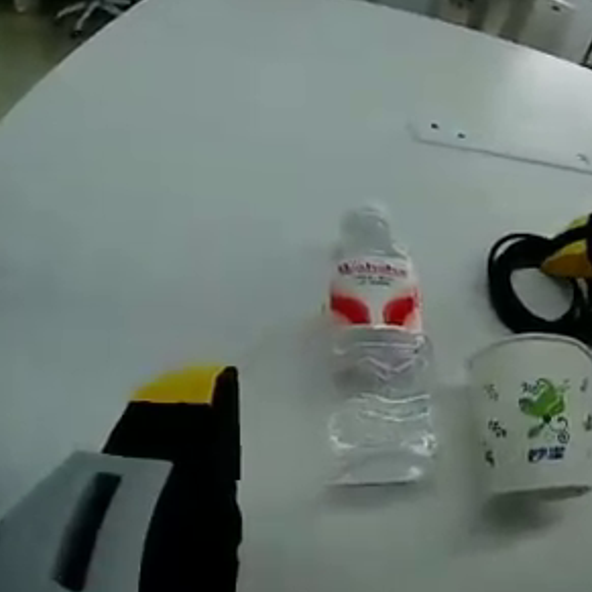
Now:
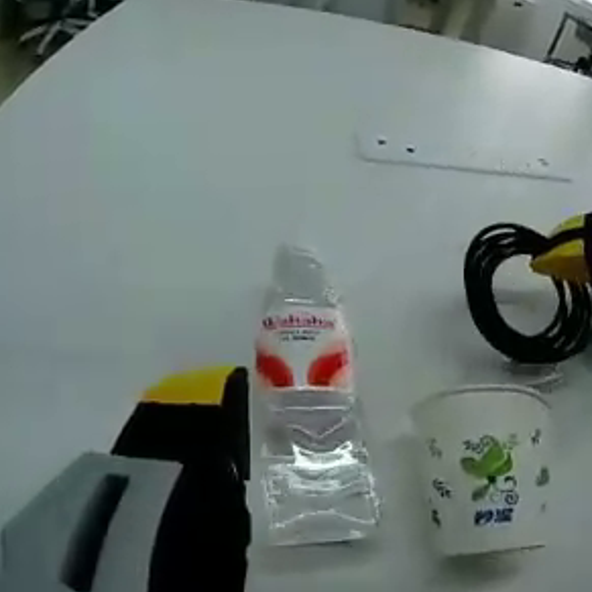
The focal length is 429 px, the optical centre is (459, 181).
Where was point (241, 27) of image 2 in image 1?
[288, 13]
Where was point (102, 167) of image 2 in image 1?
[165, 129]
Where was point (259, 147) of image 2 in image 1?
[318, 122]
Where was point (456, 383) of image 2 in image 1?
[504, 345]
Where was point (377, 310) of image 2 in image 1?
[432, 274]
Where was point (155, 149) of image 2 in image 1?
[217, 116]
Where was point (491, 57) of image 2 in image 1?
[530, 57]
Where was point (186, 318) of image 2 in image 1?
[250, 269]
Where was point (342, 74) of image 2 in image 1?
[393, 62]
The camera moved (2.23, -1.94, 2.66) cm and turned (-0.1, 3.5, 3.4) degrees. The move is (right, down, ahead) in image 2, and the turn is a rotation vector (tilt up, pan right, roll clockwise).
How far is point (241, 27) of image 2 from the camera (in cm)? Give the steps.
In image 1: (288, 13)
Lens distortion: too large to triangulate
Depth ≈ 65.4 cm
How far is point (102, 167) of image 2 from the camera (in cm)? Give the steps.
In image 1: (165, 129)
Lens distortion: too large to triangulate
Depth ≈ 27.9 cm
